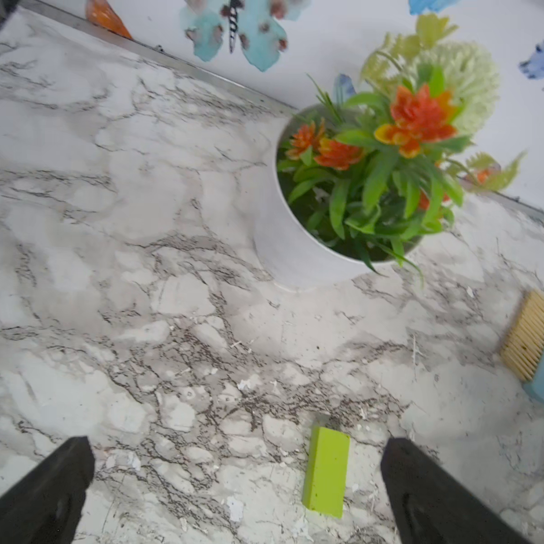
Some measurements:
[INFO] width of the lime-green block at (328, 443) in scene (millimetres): 34
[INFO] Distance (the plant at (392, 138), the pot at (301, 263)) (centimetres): 11
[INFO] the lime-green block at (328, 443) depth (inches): 10
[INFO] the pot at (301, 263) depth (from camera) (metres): 0.23
